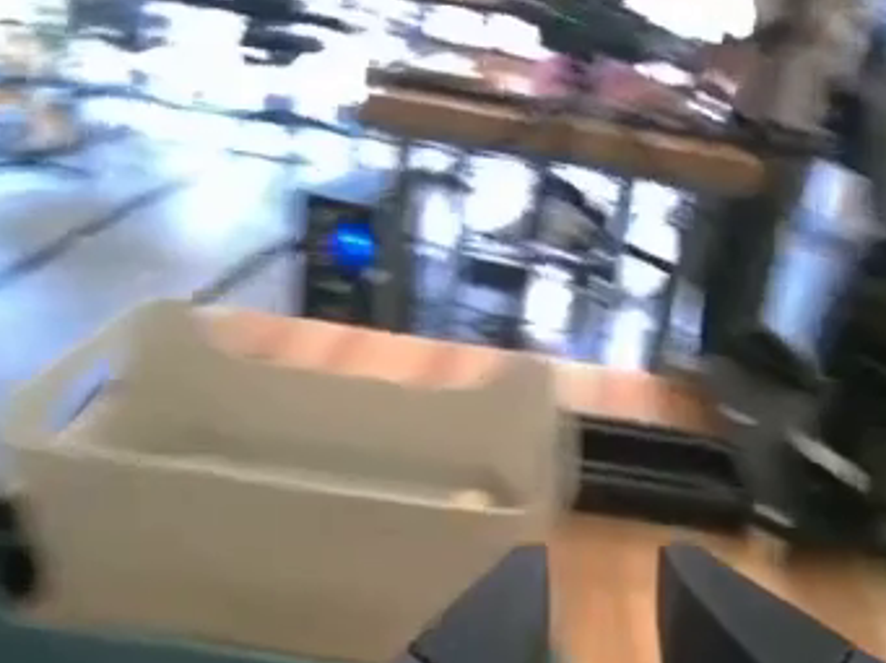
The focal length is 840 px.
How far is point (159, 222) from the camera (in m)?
3.199
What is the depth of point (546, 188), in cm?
294.9
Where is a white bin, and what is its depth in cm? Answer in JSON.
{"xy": [274, 505], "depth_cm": 24.7}
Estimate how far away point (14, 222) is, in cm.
297.3
